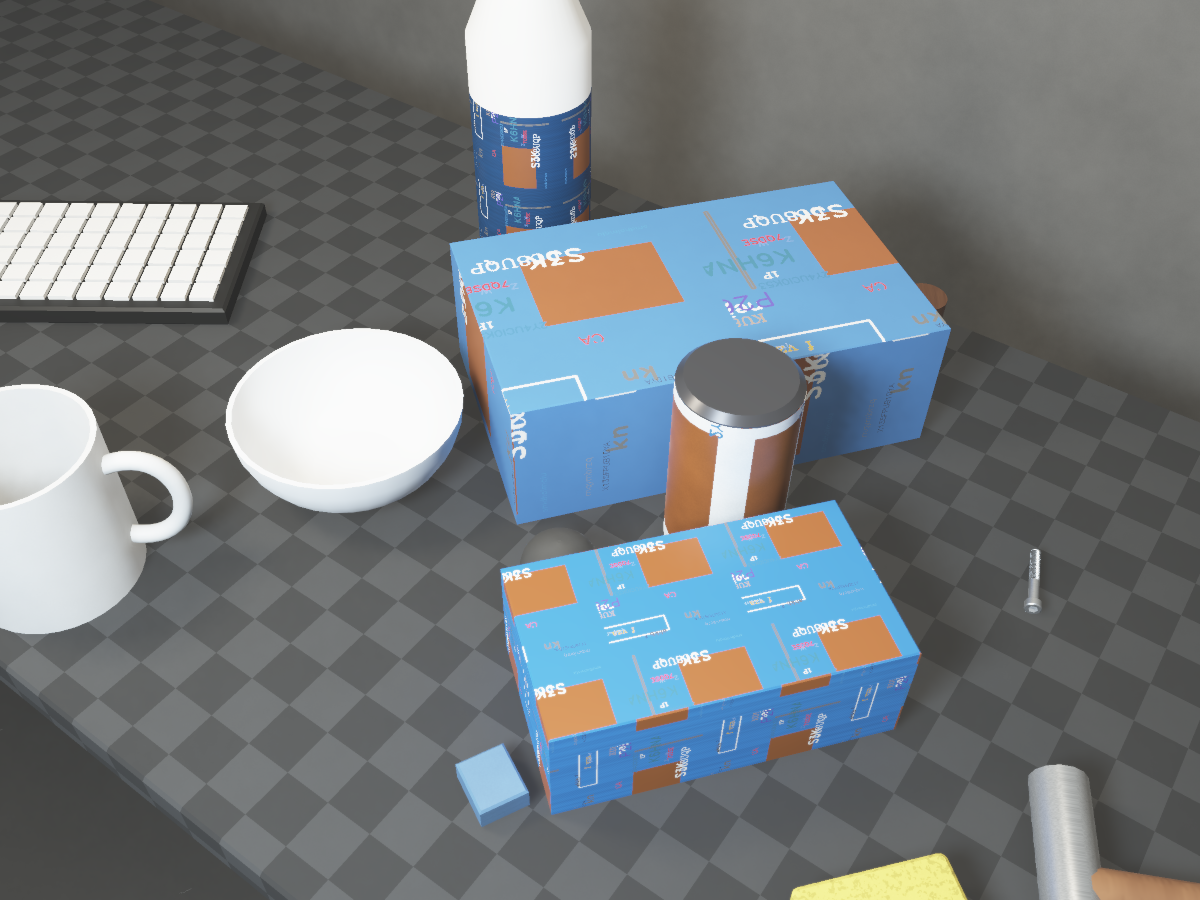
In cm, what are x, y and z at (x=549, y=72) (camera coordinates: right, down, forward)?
(-2.9, -22.0, 68.3)

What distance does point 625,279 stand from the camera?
27.24 inches

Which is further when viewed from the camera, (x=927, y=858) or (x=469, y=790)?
(x=469, y=790)

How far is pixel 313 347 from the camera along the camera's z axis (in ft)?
2.333

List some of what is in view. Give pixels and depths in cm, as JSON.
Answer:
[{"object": "bolt", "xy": [1034, 584], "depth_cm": 63.7}, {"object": "bowl", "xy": [346, 419], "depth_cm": 72.5}]

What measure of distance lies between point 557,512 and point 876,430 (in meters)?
0.200

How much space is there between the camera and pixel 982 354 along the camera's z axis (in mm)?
784

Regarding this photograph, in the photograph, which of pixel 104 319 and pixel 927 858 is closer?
pixel 927 858

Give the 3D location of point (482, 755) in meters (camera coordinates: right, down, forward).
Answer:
(-0.056, 0.144, 0.553)

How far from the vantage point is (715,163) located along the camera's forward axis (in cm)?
112.9

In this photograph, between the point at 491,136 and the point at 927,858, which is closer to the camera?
the point at 927,858

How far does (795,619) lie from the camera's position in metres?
0.547

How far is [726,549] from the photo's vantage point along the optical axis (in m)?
0.576

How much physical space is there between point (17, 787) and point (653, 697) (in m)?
1.046

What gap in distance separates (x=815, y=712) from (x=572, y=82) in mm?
391

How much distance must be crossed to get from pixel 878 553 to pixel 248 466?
0.352 metres

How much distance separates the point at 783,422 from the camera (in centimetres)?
56.8

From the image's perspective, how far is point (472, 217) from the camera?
2.919 feet
